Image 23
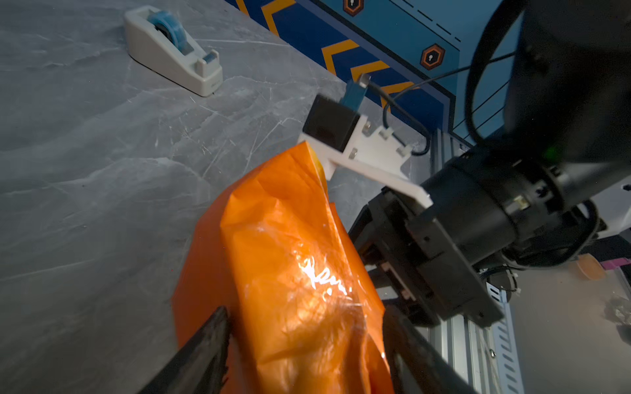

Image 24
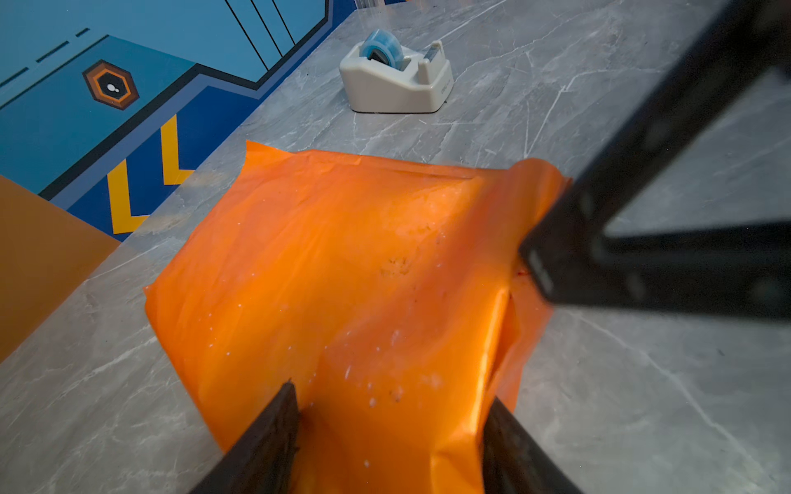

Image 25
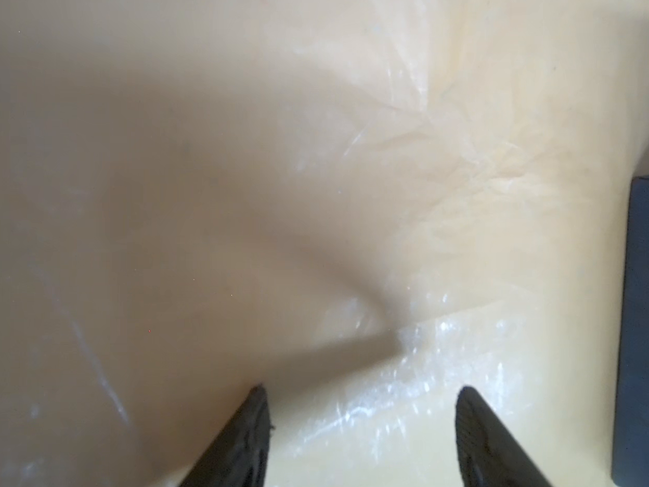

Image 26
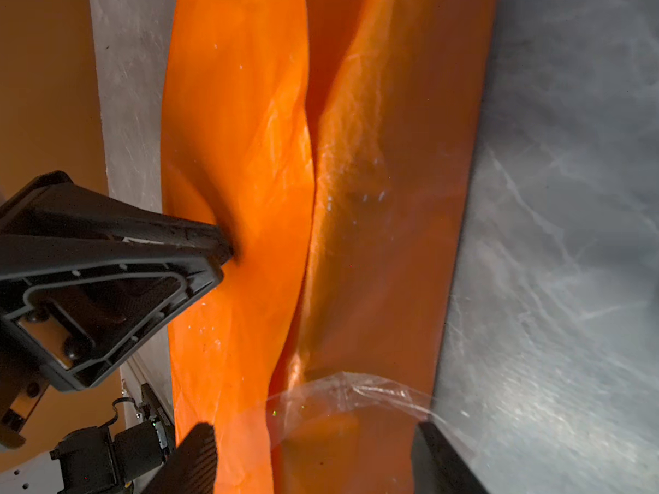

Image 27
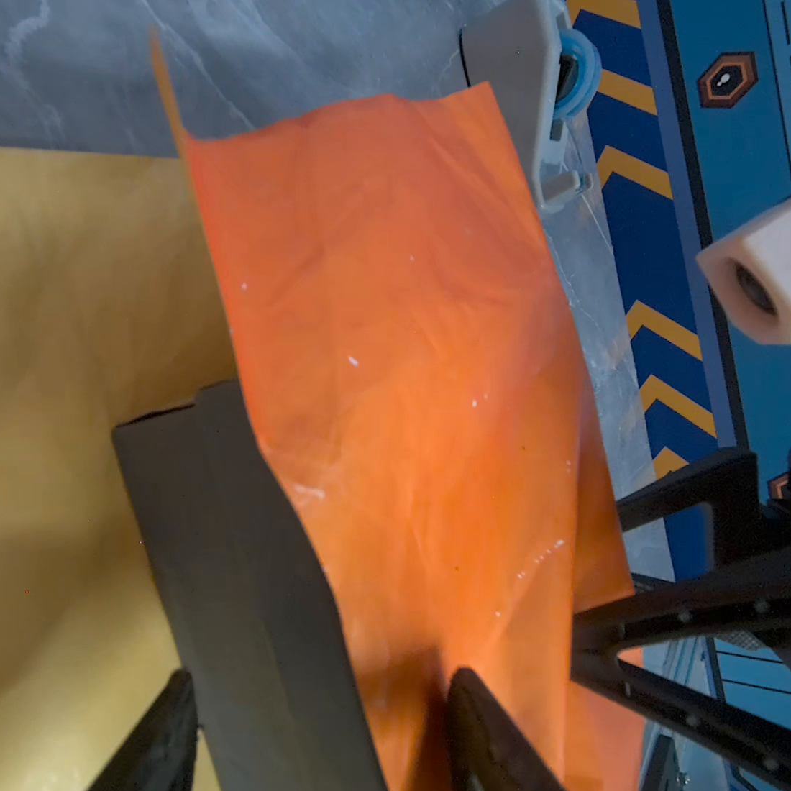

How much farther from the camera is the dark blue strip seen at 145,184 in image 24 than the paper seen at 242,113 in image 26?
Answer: 247 mm
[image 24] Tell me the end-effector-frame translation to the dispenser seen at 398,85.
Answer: Right by 12 mm, up by 94 mm and forward by 257 mm
